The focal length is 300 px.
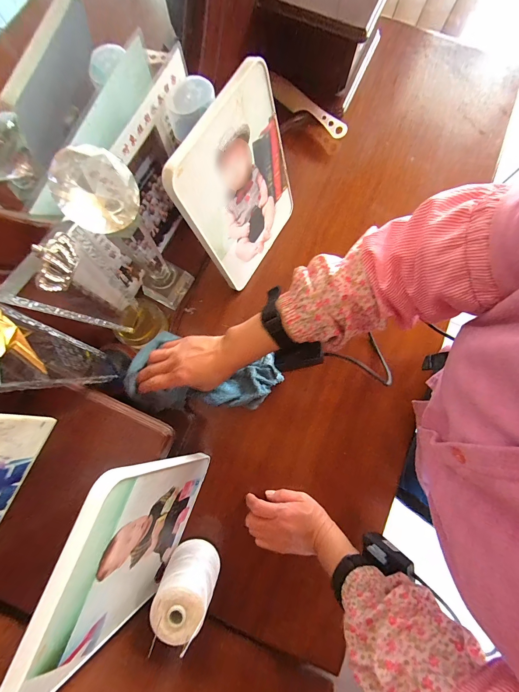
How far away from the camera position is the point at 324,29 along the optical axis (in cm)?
50.2

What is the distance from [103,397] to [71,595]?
0.19 meters

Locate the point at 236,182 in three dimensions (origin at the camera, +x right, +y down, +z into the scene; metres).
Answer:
(-0.032, -0.225, 0.412)

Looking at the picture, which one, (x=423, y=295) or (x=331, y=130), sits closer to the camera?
(x=423, y=295)

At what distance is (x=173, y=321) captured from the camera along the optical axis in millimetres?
521

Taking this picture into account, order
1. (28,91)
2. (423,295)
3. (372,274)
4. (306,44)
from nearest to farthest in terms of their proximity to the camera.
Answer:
(423,295) → (372,274) → (28,91) → (306,44)

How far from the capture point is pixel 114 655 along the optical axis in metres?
0.34

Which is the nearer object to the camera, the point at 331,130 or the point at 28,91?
the point at 28,91

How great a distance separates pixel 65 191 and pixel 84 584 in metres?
0.36

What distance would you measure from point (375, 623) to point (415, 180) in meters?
0.69

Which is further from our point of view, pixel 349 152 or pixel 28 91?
pixel 349 152

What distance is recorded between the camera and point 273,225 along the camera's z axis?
0.54 m

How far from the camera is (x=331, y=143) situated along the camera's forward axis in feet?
1.98

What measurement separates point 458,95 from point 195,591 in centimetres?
99.5

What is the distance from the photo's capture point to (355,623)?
31.1cm

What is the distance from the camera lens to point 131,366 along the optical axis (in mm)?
432

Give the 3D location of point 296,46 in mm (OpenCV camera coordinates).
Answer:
(69, -555, 553)

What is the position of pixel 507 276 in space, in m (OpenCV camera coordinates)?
(0.183, -0.051, 0.221)

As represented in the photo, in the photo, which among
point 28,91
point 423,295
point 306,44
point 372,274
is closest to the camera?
point 423,295

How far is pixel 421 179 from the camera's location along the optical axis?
0.58m

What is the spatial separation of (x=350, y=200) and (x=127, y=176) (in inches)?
16.68

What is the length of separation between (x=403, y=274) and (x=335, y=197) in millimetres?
368

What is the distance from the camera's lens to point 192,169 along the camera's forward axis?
0.34 metres
